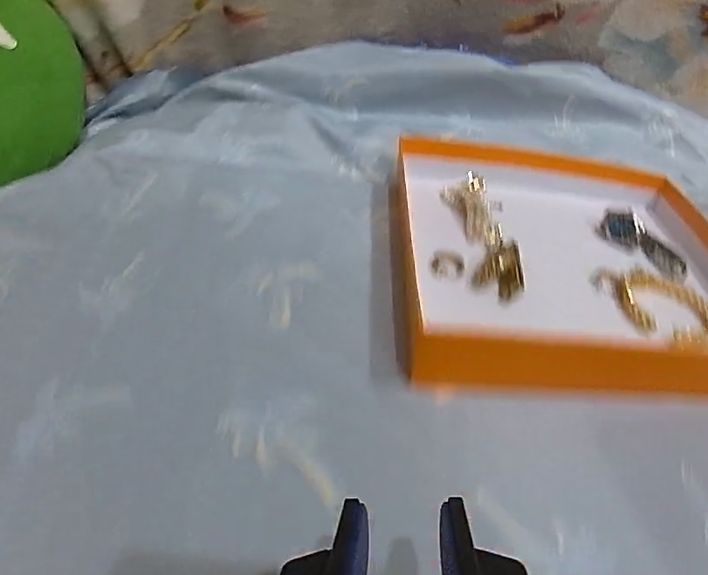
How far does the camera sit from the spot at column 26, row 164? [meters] about 0.378 meters
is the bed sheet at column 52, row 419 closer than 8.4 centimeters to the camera no
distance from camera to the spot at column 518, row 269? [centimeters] about 27.0 centimeters
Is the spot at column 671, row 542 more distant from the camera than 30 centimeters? no
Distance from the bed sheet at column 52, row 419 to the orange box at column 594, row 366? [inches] about 8.7 inches
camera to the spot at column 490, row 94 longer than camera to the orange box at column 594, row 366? yes
